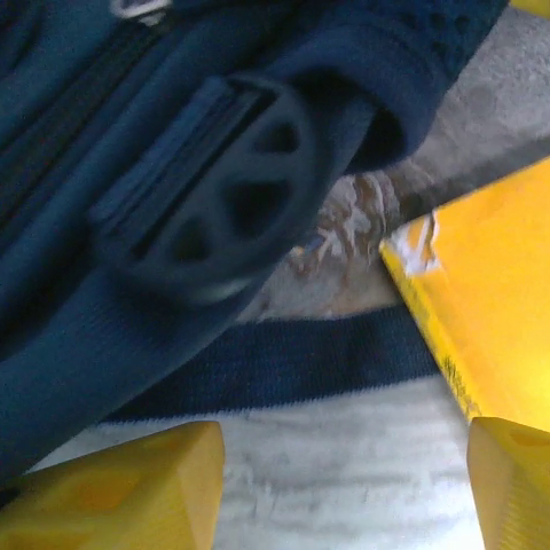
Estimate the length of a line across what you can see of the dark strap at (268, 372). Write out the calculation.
Real span ≈ 2.4 cm
Endpoints: (262, 324), (272, 405)
Apparent span = √((272 − 262)² + (405 − 324)²) = 82 px
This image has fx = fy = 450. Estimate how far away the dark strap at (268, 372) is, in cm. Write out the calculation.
Distance = focal length × real span / apparent span = 450 × 2.4 / 82 = 13.2 cm
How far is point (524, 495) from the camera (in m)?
0.066
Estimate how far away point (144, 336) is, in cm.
6.1
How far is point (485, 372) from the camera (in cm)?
12.4
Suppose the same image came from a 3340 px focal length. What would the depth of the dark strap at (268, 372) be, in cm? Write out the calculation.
Distance = focal length × real span / apparent span = 3340 × 2.4 / 82 = 97.8 cm
